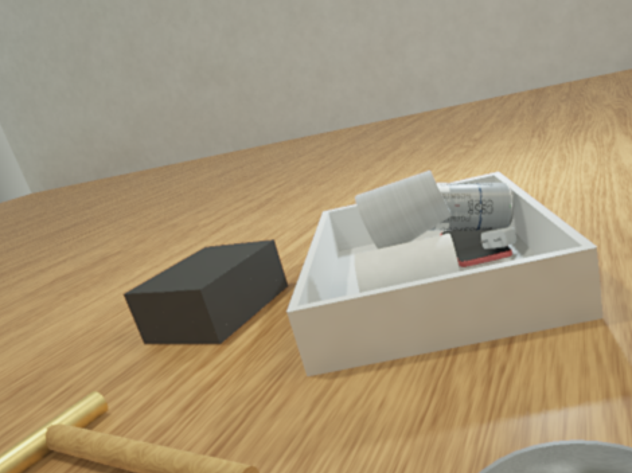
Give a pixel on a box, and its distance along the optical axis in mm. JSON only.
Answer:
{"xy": [207, 293], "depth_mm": 656}

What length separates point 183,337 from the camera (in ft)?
2.273

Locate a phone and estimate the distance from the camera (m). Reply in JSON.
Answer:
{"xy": [475, 250], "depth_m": 0.710}

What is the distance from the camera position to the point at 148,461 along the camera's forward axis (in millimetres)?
429

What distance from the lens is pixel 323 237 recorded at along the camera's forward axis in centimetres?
77.3

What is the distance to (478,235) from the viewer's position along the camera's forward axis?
2.508 feet

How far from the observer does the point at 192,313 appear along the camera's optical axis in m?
0.667

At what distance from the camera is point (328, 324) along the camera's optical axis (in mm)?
511

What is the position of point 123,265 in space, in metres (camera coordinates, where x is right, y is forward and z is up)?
(-0.439, 1.241, -0.070)

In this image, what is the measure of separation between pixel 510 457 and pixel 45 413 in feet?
1.749

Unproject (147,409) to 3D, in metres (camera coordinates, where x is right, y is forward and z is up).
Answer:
(-0.176, 0.559, -0.184)

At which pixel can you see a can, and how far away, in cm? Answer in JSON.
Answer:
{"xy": [476, 206], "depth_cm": 68.2}

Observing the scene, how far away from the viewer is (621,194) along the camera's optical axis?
0.805 metres

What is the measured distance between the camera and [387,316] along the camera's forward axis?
50.2 centimetres
